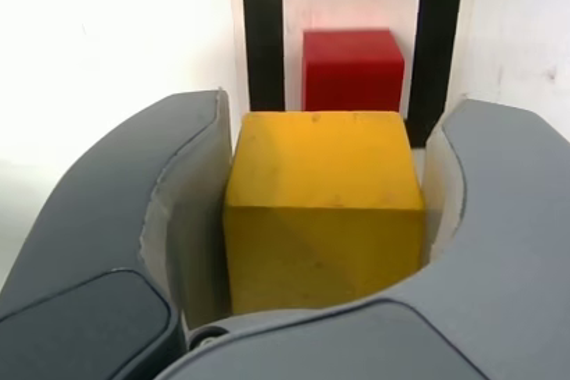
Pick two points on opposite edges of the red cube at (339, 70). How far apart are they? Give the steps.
True span ≈ 4.0 cm
Edge pixels: (303, 70), (403, 70)
Span in pixels = 403 - 303 = 100 px
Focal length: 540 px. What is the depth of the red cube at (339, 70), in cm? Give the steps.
Distance from the camera = focal length · true span / span in pixels = 540 · 4.0 / 100 = 21.6 cm
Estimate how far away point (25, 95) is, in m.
0.284
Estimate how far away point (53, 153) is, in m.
0.301
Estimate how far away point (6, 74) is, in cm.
27.8
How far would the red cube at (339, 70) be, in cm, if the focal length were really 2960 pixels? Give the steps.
Distance from the camera = focal length · true span / span in pixels = 2960 · 4.0 / 100 = 118.4 cm
